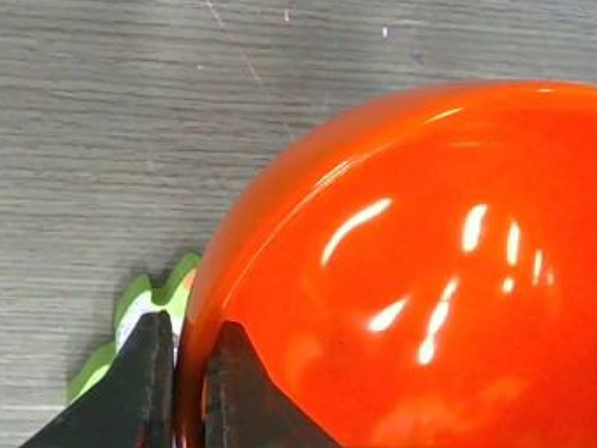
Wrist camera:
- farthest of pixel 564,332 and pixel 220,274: pixel 564,332
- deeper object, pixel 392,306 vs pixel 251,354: pixel 392,306
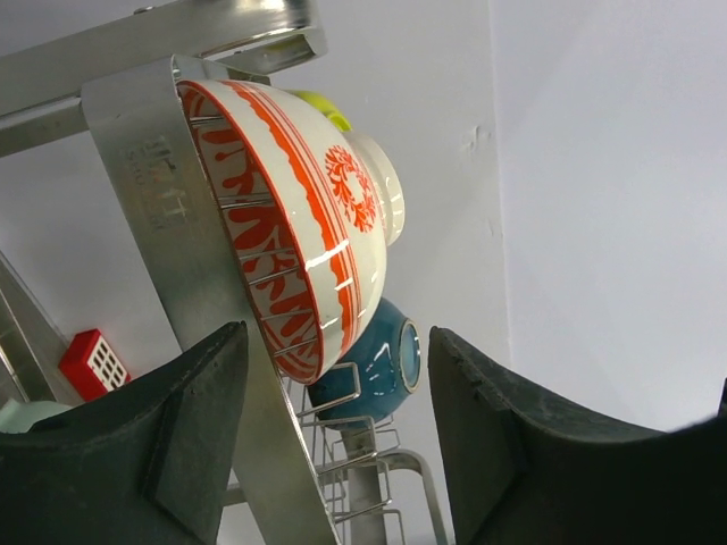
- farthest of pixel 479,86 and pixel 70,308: pixel 70,308
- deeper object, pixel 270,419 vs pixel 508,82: pixel 508,82
